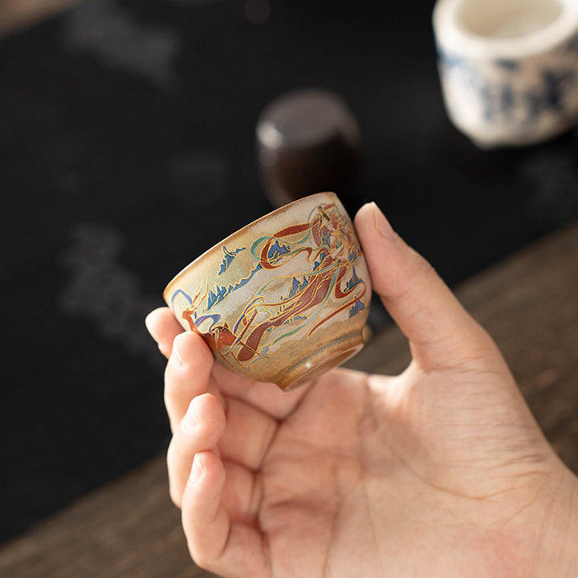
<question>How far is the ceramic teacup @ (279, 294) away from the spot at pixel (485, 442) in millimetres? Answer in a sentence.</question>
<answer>My estimate is 94 mm.</answer>
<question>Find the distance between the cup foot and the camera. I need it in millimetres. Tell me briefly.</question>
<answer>376 mm or so.</answer>
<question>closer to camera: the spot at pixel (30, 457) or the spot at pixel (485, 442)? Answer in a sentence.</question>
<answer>The spot at pixel (485, 442) is closer.</answer>
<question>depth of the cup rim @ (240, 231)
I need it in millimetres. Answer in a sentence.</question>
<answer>The camera is 343 mm from the cup rim @ (240, 231).</answer>
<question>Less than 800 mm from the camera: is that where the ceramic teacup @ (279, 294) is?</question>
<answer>Yes.</answer>
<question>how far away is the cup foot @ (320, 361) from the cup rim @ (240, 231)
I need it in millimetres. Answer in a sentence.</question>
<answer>It comes to 59 mm.</answer>
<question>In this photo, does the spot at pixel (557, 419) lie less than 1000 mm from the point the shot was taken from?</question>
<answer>Yes.</answer>
